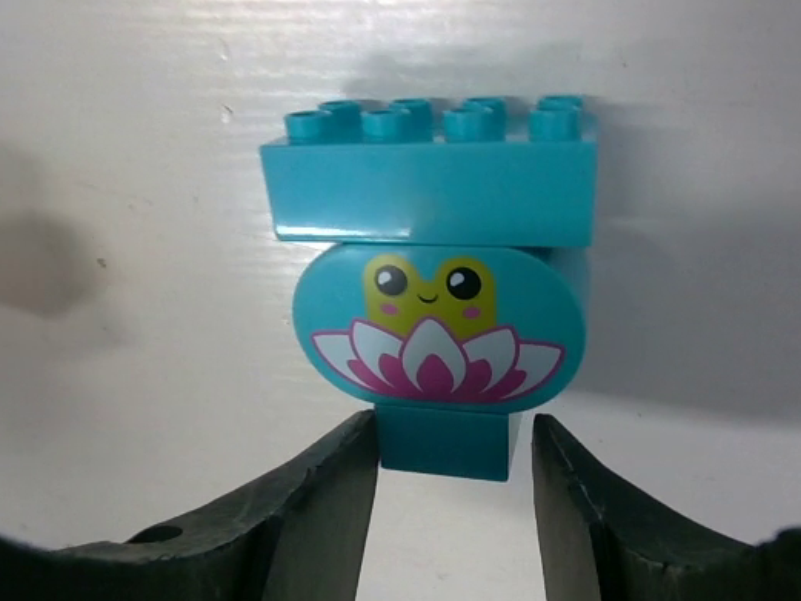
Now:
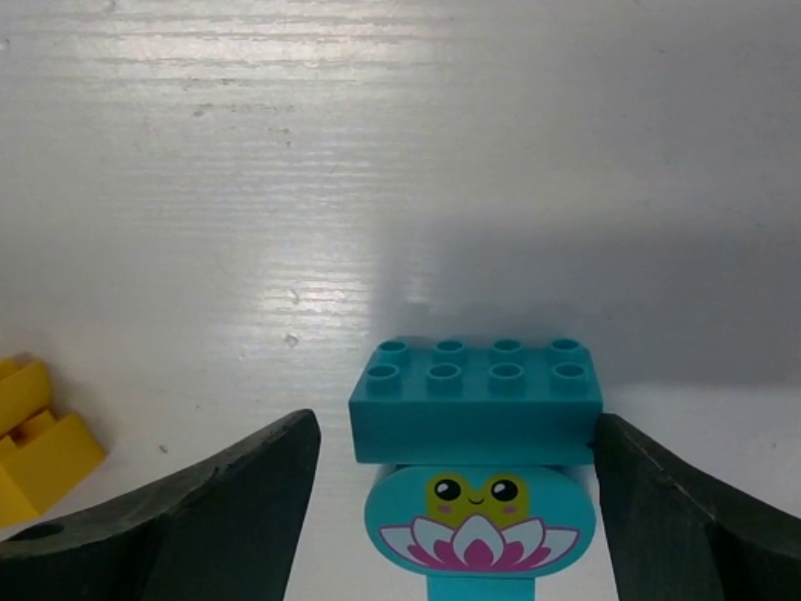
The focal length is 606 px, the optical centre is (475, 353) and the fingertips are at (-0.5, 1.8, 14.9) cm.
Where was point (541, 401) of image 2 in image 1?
[512, 145]
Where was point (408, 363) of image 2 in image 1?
[347, 111]
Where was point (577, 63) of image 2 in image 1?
out of view
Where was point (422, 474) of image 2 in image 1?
[358, 257]
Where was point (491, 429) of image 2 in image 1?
[444, 185]
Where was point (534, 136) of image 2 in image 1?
out of view
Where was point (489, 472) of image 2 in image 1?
[444, 256]
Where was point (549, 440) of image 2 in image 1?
[523, 206]
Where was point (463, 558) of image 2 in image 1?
[416, 381]
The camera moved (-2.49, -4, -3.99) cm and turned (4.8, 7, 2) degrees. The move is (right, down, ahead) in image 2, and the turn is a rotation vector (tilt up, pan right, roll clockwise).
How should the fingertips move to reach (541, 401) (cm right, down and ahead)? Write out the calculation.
Match in image 1: (512, 145)
Lens distortion: small
Without the rotation = (512, 145) rotated by (-4.8, -7, -2) degrees = (432, 200)
Disparity in y = 200 - 401 = -201 px
Pixels from centre = 200 - 353 = -153 px
Depth = (focal length * move down - pixels from centre * move ahead) / disparity = (606 * (-4) - (-153) * (-3.99)) / (-201) = (-2424 - 610.47) / (-201) = -3034.47 / (-201) = 15.1 cm
Right of the camera = (x - centre x) * depth / focal length = (541 - 475) * 15.1 / 606 = 1.6 cm
Down from the camera = (y - centre y) * depth / focal length = (401 - 353) * 15.1 / 606 = 1.2 cm
From the fingertips = (right, down, depth) - fingertips = (1.6, 1.2, 15.1) - (-0.5, 1.8, 14.9) = (2.1, -0.6, 0.2) cm
Is that point where the fingertips would close? maybe
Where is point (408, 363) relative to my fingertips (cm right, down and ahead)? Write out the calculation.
Match in image 1: (347, 111)
Lens distortion: small
Without the rotation = (347, 111) rotated by (-4.8, -7, -2) degrees = (265, 167)
Disparity in y = 167 - 363 = -196 px
Pixels from centre = 167 - 353 = -186 px
Depth = (focal length * move down - pixels from centre * move ahead) / disparity = (606 * (-4) - (-186) * (-3.99)) / (-196) = (-2424 - 742.14) / (-196) = -3166.14 / (-196) = 16.2 cm
Right of the camera = (x - centre x) * depth / focal length = (408 - 475) * 16.2 / 606 = -1.8 cm
Down from the camera = (y - centre y) * depth / focal length = (363 - 353) * 16.2 / 606 = 0.3 cm
From the fingertips = (right, down, depth) - fingertips = (-1.8, 0.3, 16.2) - (-0.5, 1.8, 14.9) = (-1.3, -1.5, 1.3) cm
Is that point where the fingertips would close? no
